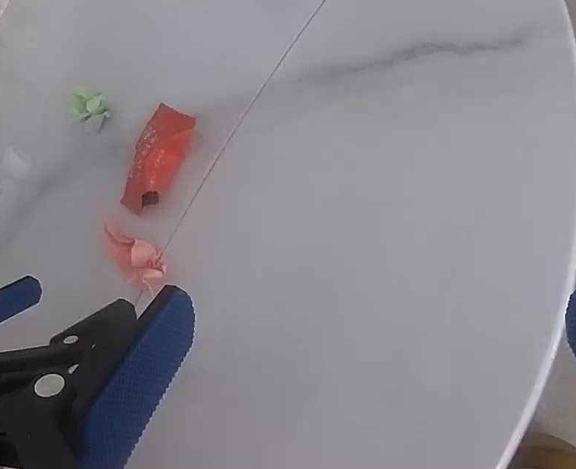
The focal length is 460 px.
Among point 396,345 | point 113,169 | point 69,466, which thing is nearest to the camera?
point 69,466

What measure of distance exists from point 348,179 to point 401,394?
0.13 meters

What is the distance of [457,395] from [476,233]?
0.09m

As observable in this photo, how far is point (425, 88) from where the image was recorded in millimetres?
261

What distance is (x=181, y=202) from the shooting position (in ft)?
1.04

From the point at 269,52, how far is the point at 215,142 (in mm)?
80

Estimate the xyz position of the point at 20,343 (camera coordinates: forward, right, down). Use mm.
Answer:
(356, -248, 107)

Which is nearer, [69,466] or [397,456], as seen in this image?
[69,466]

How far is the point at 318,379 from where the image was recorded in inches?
9.46

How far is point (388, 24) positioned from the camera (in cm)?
28.7

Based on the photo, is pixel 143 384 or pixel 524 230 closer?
pixel 143 384

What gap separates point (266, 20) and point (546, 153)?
0.24 metres

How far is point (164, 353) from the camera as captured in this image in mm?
100

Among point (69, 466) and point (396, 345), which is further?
point (396, 345)

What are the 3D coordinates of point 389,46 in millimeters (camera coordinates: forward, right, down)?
(282, 66, -126)

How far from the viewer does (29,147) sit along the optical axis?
1.430ft

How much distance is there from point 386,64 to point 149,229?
20.2 centimetres

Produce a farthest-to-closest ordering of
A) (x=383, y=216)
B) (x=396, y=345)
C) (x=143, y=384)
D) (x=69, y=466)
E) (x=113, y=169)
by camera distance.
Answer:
(x=113, y=169) → (x=383, y=216) → (x=396, y=345) → (x=143, y=384) → (x=69, y=466)

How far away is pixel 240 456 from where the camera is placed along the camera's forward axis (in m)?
0.25

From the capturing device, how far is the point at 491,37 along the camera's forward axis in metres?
0.25

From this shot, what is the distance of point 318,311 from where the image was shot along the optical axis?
0.25m

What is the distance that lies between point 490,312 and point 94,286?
0.28 meters

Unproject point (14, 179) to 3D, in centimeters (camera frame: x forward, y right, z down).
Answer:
(38.3, -26.9, -4.0)
